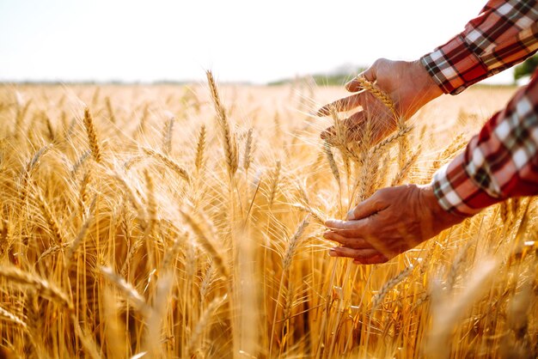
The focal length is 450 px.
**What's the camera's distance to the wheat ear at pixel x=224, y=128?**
48.1 cm

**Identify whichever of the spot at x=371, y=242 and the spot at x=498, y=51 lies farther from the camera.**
the spot at x=498, y=51

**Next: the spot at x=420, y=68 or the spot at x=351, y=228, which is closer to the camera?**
the spot at x=351, y=228

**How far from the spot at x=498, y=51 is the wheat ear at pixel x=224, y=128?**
35.1 cm

